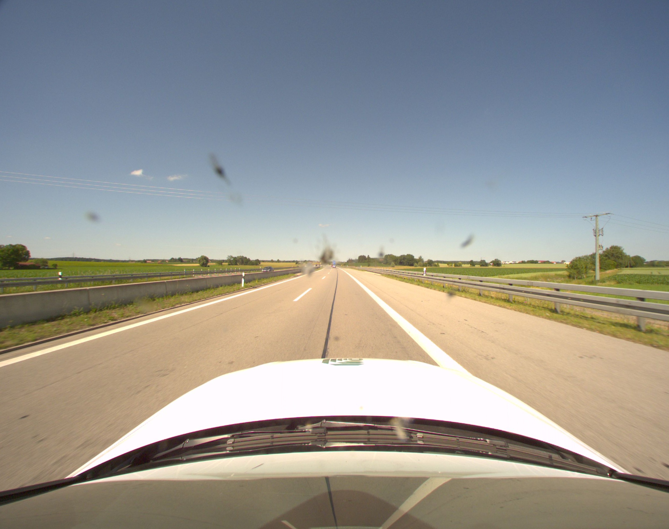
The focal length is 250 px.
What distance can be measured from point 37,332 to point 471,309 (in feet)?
38.0

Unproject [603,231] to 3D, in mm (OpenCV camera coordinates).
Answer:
(48226, -5731, 45736)

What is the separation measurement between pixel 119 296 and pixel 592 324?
563 inches

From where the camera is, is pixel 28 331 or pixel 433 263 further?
pixel 433 263

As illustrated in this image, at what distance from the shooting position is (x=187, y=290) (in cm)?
1302

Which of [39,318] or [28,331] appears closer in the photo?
[28,331]

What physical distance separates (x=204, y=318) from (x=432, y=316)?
681 cm

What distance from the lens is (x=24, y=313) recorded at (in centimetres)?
640

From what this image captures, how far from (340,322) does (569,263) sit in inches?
3259

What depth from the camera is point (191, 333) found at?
5.81m

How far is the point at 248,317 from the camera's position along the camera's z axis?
762 cm

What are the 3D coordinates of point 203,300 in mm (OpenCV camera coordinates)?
(-6519, 1785, 12043)

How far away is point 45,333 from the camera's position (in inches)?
230

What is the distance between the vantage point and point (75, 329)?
6.36 m

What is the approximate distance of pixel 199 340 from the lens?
5.30 meters

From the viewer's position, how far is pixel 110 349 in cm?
484

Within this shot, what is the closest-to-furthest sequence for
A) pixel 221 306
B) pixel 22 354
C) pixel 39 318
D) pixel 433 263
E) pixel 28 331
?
1. pixel 22 354
2. pixel 28 331
3. pixel 39 318
4. pixel 221 306
5. pixel 433 263

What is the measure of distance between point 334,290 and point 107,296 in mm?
9879

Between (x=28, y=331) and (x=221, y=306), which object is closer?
(x=28, y=331)

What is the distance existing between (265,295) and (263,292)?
5.27 feet

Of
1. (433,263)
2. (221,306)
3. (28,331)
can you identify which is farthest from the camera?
(433,263)

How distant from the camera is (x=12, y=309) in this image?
6184 mm

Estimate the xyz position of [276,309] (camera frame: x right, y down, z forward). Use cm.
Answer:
(-224, 162, 887)
